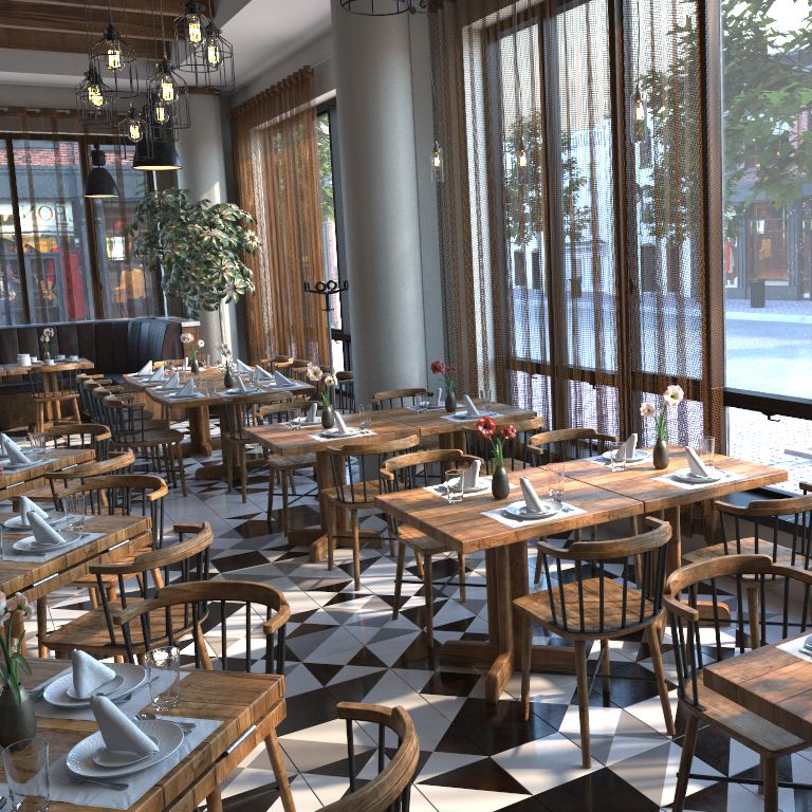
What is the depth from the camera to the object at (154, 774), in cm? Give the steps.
Edges: (51, 799), (221, 721)
Physical size across the view ≈ 40.2 cm
Apparent size = √((221 − 51)² + (799 − 721)²) = 187 px
Focal length ≈ 940 px
Depth = focal length × physical size / apparent size = 940 × 40.2 / 187 = 202.1 cm
